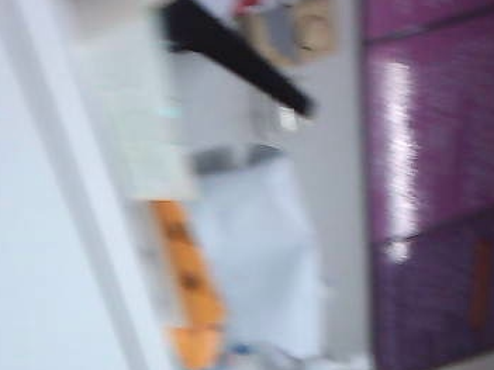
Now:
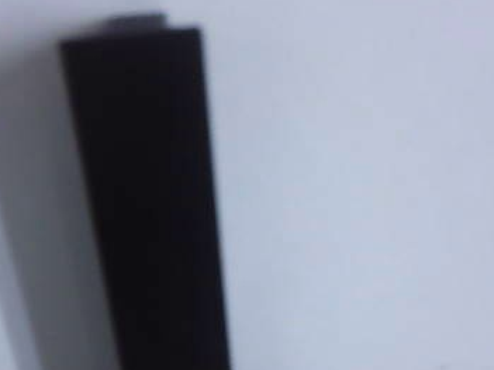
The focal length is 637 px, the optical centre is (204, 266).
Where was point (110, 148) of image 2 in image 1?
out of view
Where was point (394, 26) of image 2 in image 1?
out of view
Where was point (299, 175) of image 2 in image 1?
out of view
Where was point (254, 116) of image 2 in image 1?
out of view
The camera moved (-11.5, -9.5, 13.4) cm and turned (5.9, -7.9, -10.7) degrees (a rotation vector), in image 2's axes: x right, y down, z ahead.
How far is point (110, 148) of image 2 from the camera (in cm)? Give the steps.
Match in image 1: out of view, so can't triangulate
Depth by eye ~ 7.2 cm
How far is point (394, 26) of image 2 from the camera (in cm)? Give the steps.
Match in image 1: out of view, so can't triangulate
Depth by eye ~ 7.1 cm
